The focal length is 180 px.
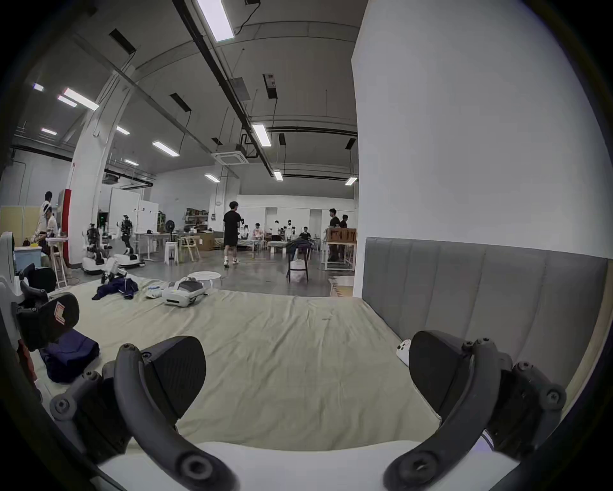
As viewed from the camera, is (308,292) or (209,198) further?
(209,198)

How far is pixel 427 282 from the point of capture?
47.3 centimetres

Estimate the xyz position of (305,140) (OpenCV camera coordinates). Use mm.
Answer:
(-50, -4572, 7065)

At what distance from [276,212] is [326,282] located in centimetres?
488.1

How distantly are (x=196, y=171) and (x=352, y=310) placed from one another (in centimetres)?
930.5

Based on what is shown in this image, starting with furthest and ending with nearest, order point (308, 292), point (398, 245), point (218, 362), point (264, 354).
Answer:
point (308, 292), point (398, 245), point (264, 354), point (218, 362)

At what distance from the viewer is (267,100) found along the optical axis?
4662mm

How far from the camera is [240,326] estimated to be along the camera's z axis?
644 mm

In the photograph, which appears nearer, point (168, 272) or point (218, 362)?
point (218, 362)

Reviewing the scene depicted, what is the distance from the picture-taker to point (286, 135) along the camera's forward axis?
674.4cm

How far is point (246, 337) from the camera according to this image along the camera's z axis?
1.884ft

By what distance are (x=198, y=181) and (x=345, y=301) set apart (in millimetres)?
8842

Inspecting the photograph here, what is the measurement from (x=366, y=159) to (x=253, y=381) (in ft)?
5.013

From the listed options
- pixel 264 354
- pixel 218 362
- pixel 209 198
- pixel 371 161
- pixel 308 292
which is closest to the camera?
pixel 218 362

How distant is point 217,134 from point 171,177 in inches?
134.57

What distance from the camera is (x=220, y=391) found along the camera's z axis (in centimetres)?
30.9

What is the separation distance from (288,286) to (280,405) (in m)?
2.743

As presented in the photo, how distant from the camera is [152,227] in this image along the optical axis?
4.360 metres

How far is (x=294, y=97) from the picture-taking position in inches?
178.69

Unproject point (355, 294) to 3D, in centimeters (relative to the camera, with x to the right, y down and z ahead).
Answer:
(42.0, 41.0, 147.8)

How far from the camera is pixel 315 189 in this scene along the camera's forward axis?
761.2 centimetres

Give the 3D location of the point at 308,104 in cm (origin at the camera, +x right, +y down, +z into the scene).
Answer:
(6.7, -466.4, 483.0)
